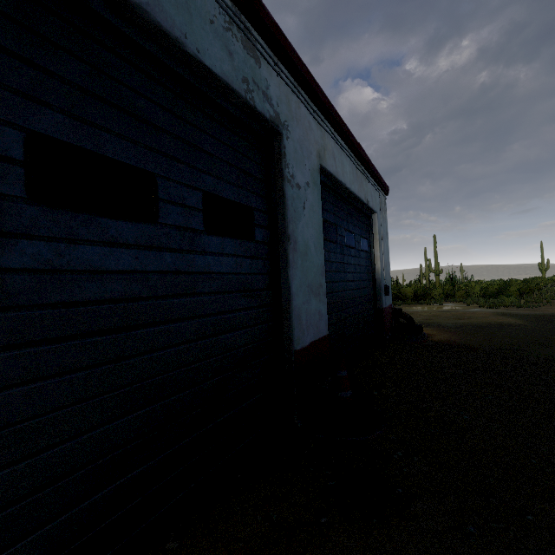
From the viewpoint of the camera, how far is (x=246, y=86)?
2.51 m

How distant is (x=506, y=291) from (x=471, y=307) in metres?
5.81

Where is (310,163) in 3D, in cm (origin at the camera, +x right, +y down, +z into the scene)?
(44, -149, 363)

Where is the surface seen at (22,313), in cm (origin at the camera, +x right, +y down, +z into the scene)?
(-114, 16, 124)

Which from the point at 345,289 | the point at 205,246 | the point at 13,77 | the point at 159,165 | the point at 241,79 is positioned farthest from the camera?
the point at 345,289

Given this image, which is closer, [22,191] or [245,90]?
[22,191]

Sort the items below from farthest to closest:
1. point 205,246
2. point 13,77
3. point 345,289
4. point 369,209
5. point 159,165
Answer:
point 369,209
point 345,289
point 205,246
point 159,165
point 13,77

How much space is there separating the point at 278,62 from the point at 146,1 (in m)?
1.73

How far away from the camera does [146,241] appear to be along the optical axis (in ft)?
5.81

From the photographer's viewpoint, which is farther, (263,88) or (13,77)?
(263,88)

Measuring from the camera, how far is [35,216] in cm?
130

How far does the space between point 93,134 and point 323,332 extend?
10.1 feet

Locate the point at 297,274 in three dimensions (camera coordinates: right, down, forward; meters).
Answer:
(0.23, -0.03, 3.15)

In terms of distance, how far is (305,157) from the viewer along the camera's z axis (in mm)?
3504

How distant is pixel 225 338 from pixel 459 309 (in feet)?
66.0

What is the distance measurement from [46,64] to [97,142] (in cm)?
37

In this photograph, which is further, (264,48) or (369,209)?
(369,209)

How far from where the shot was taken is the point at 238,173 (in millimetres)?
2600

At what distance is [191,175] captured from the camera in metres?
2.12

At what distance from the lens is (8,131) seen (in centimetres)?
123

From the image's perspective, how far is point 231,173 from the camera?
8.25 feet

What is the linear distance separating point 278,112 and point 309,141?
0.76 m

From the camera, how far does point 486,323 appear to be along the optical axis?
34.1ft
